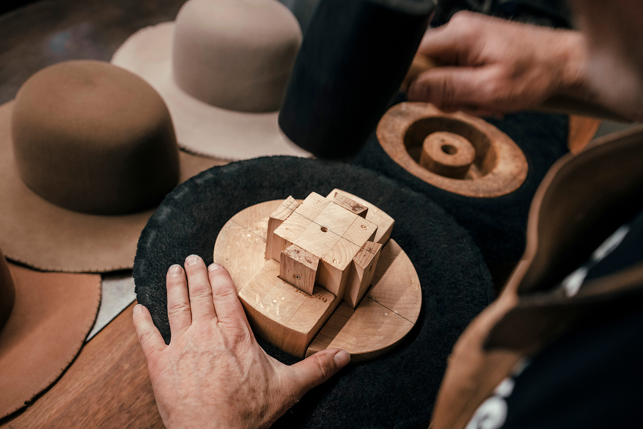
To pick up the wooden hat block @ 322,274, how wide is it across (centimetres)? 17.5 cm
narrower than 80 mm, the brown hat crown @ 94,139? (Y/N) N
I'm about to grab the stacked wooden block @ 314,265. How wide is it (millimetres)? 93 mm
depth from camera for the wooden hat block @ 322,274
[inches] 15.7 in
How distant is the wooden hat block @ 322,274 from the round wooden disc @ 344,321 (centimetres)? 4.9 cm
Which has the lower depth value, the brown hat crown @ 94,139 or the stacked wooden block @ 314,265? the stacked wooden block
